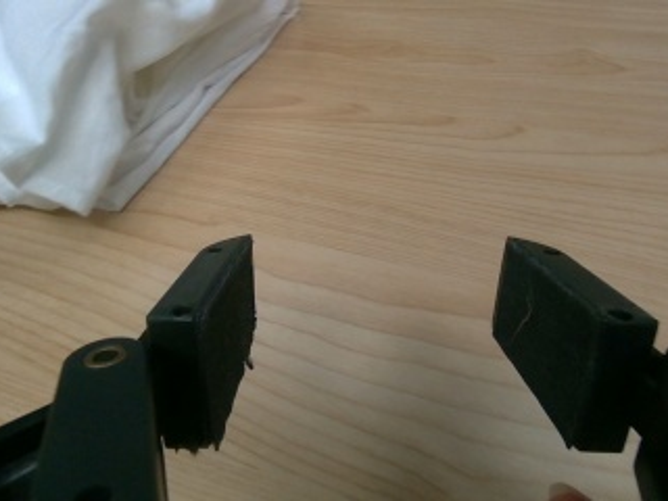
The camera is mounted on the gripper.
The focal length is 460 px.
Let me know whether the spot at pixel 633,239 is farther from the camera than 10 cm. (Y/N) Y
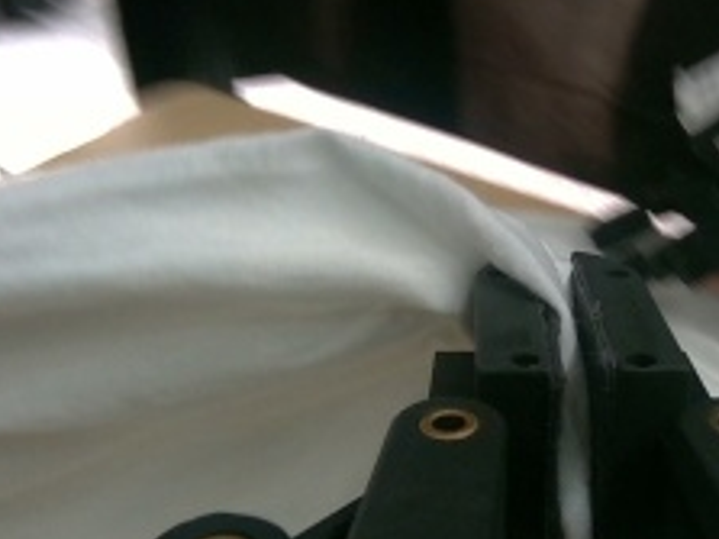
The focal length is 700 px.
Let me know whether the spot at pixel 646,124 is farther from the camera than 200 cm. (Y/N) N
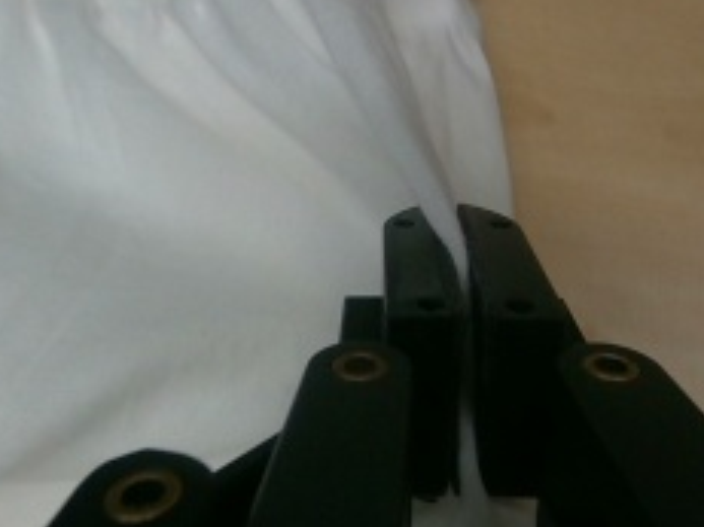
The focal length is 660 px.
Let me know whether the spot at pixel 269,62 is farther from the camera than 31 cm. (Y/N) N
